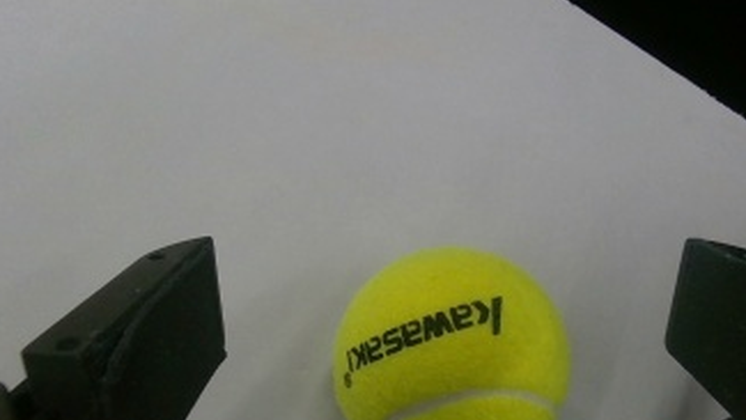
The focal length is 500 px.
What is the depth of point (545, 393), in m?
0.120
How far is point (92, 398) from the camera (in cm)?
6.1
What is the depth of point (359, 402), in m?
0.125
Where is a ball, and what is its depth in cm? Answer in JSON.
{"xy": [451, 361], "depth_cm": 11.4}
